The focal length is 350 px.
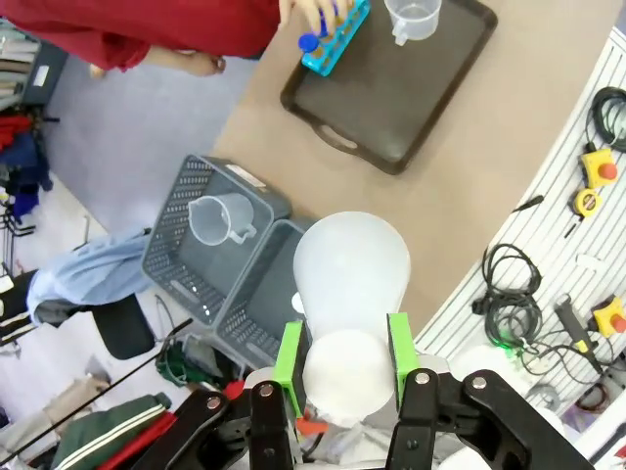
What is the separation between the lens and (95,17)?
1.599 feet

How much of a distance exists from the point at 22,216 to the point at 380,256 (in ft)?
11.931

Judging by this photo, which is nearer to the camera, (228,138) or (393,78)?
(393,78)

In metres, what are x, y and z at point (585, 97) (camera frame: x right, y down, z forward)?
(0.633, -0.336, 0.613)

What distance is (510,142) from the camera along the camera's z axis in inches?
23.00

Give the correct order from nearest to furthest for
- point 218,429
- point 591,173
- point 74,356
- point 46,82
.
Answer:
point 218,429 < point 591,173 < point 46,82 < point 74,356

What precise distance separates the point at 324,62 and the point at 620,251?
82.7 centimetres

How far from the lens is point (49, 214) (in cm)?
234.2

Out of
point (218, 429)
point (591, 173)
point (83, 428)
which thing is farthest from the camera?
point (83, 428)

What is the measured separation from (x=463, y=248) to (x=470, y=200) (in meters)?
0.095

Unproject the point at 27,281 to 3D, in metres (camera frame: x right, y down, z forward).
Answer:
(-1.637, 0.232, 1.539)

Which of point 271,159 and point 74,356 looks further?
point 74,356

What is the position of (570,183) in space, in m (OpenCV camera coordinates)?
(0.596, -0.133, 0.674)

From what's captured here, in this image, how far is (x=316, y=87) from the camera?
66.3 centimetres

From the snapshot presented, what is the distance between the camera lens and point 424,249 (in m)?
0.677

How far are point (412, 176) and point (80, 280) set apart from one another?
1438 millimetres

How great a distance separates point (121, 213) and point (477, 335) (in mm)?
2111

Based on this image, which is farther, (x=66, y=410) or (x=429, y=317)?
(x=66, y=410)

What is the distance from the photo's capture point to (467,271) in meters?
0.660

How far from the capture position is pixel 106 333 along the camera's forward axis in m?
1.727

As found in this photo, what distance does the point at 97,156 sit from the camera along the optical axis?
2040mm

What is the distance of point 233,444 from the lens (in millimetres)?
98

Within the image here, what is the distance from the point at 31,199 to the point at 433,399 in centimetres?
332.6
